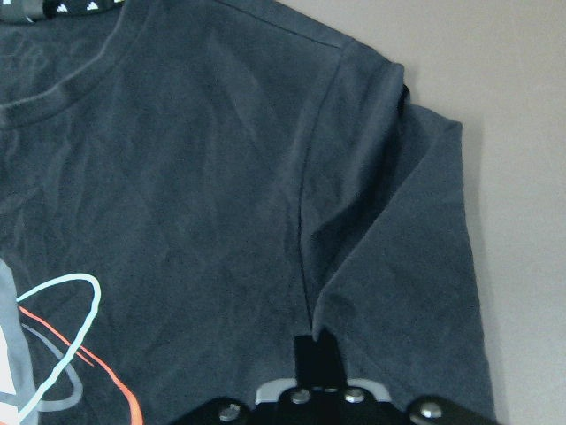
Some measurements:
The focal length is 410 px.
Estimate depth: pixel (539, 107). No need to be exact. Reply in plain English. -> Pixel (539, 107) has a depth from the camera of 225 mm.
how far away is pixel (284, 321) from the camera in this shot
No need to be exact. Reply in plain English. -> Pixel (284, 321) sits 210 mm from the camera.
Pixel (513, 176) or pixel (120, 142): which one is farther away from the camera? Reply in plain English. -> In terms of distance to the camera, between pixel (513, 176) and pixel (120, 142) the larger belongs to pixel (120, 142).
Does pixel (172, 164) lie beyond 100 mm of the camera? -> Yes.
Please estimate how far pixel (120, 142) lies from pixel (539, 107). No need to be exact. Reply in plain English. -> The 3D distance between pixel (120, 142) and pixel (539, 107) comes to 245 mm.
